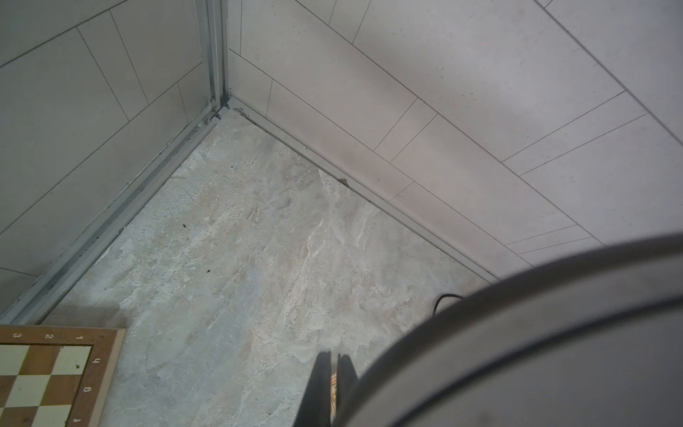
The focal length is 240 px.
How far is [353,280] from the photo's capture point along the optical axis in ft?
1.414

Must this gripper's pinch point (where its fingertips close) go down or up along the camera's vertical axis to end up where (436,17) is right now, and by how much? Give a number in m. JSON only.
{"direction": "up", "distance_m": 0.267}

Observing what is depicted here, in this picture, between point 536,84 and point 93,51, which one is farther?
point 536,84

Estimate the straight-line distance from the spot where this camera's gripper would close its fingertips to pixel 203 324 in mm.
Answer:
304

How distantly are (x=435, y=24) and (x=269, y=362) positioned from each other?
1.489ft

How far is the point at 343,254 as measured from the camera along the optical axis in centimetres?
43.9

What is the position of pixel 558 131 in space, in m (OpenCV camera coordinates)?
(0.288, -0.112, 0.300)

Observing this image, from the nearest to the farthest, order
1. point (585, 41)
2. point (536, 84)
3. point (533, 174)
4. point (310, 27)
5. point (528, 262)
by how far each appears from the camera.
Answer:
point (585, 41), point (536, 84), point (310, 27), point (533, 174), point (528, 262)

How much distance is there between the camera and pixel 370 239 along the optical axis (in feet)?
1.539

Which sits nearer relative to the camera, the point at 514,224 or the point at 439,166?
the point at 439,166

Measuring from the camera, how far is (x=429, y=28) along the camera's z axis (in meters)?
0.273

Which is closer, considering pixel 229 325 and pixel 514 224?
pixel 229 325

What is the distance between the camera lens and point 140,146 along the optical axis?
1.225ft

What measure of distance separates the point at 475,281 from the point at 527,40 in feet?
1.412

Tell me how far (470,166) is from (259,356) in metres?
0.427

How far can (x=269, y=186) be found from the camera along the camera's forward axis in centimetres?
42.6

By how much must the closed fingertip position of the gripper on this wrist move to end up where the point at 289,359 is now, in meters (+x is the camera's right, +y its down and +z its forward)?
(-0.060, 0.134, 0.264)

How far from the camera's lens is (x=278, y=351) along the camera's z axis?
356 millimetres

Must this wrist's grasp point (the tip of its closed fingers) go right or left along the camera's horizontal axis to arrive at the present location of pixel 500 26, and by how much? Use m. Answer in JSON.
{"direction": "right", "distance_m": 0.179}

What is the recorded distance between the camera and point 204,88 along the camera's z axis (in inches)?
17.21

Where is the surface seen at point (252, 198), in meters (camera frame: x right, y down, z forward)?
(-0.132, -0.046, 0.409)

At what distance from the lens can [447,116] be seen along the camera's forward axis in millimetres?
342

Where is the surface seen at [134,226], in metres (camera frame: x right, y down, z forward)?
(-0.274, -0.001, 0.335)

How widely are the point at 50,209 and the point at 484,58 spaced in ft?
1.774

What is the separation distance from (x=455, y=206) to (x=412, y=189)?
8.8 centimetres

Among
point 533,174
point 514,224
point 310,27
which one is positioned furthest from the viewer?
point 514,224

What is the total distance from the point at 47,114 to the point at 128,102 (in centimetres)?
9.2
